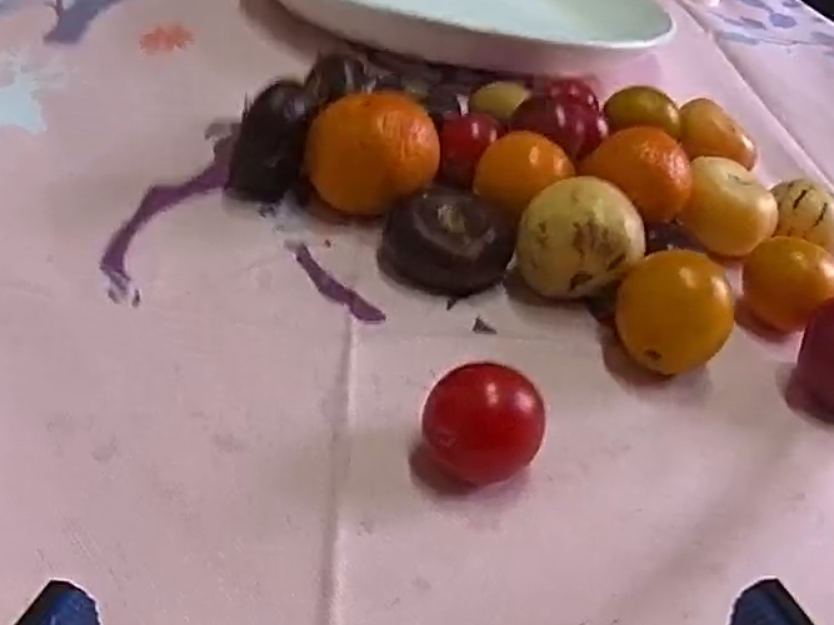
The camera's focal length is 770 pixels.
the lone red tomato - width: 1.2 in
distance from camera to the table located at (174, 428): 8.3 in
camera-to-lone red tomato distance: 7.4 in
